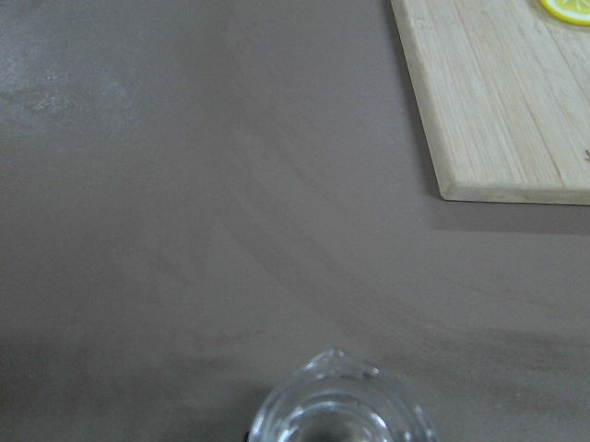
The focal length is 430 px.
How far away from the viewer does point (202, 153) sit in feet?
0.803

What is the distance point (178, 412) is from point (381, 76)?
0.241 meters

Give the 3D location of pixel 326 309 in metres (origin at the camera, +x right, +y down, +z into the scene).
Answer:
(0.015, 0.043, 0.202)

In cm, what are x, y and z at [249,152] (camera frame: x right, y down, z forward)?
(-2.7, -3.9, 24.9)

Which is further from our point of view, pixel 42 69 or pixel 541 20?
pixel 541 20

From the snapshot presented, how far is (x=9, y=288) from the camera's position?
0.192 metres

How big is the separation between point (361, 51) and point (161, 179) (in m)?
0.175

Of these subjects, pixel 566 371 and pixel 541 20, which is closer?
pixel 566 371

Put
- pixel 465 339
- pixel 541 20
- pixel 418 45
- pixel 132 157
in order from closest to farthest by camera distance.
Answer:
1. pixel 465 339
2. pixel 132 157
3. pixel 418 45
4. pixel 541 20

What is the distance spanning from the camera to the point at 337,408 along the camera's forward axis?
0.162 m

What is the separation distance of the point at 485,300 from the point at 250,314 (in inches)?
4.59

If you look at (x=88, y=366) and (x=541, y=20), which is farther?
(x=541, y=20)

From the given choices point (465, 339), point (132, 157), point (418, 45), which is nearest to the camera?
point (465, 339)

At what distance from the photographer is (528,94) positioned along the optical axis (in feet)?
0.901

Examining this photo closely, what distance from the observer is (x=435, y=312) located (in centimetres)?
20.7

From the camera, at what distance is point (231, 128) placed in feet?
0.845

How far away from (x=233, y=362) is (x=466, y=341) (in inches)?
4.28

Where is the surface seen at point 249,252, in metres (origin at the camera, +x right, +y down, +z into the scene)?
(-0.023, 0.017, 0.214)

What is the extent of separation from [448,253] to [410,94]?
0.122 meters

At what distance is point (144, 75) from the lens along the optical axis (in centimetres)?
27.4

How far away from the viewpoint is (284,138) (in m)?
0.257

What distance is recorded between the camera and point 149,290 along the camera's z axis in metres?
0.198

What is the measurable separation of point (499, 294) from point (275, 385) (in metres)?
0.121
